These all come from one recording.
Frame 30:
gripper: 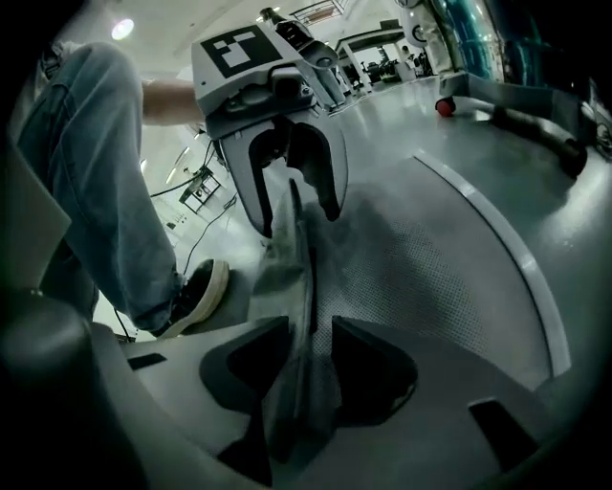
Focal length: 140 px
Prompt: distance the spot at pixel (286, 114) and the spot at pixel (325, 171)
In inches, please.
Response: Somewhere around 2.6 inches.

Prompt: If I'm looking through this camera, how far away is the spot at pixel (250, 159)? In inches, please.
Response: I'd estimate 4.3 inches.

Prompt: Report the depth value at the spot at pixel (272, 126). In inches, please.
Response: Around 4.3 inches.

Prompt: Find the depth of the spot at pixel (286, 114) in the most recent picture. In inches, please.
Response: About 4.2 inches.

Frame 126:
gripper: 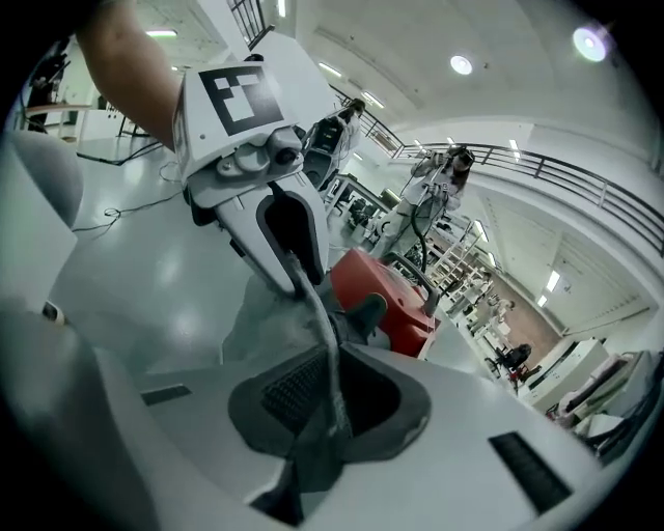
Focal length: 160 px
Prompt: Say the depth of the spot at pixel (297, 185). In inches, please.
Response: Maybe 6.1 inches.

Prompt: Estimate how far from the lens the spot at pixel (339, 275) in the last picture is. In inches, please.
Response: Looks like 10.2 inches.

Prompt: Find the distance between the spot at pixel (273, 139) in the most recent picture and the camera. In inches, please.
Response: I'd estimate 4.6 inches.

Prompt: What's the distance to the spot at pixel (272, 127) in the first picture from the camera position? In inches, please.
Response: It's roughly 4.3 inches from the lens.

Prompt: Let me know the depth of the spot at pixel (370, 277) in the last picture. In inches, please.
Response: Around 8.7 inches.

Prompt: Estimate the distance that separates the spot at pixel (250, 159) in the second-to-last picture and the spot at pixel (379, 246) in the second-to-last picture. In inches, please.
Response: The distance is about 5.6 inches.

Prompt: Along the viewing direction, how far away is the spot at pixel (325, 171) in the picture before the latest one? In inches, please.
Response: About 5.2 inches from the camera.

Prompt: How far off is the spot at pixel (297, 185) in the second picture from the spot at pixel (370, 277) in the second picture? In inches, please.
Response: Just about 6.0 inches.

